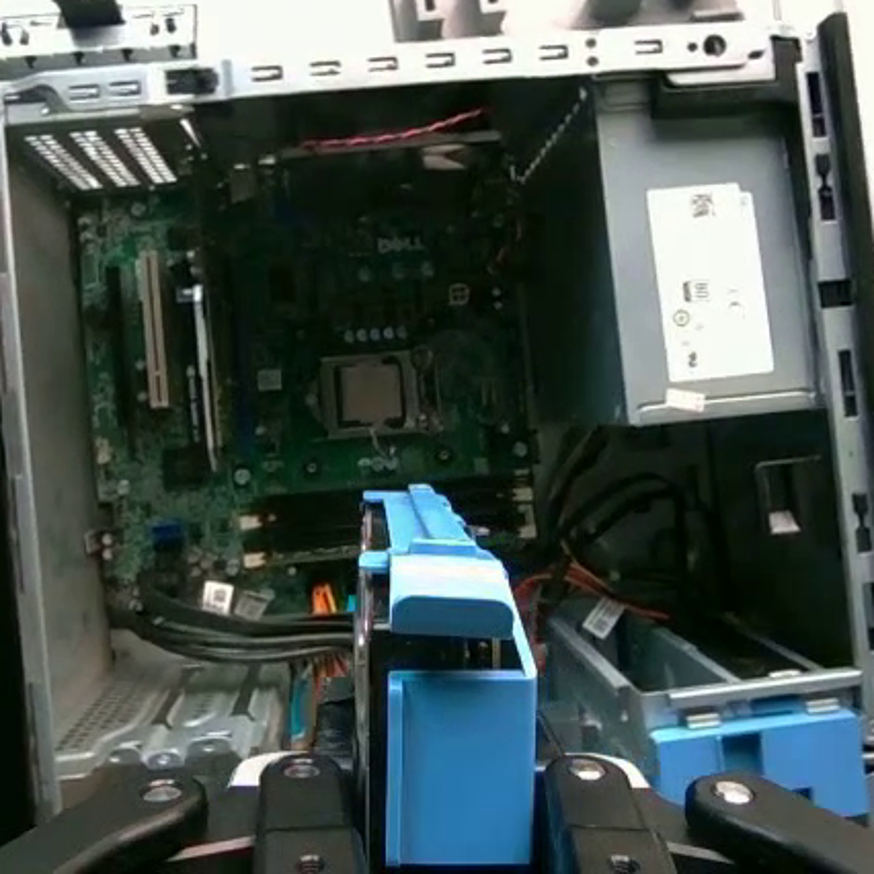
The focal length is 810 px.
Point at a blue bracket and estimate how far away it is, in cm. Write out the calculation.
Location: (460, 725)
Edge pixels: (389, 682), (534, 669)
Span in the image = sqrt((534 - 389)^2 + (682 - 669)^2) = 146 px
Real span ≈ 2.0 cm
Depth = focal length * real span / span in the image = 810 * 2.0 / 146 = 11.1 cm
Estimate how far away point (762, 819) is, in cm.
10.0
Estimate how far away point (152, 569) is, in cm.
44.4
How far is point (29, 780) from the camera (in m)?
0.291
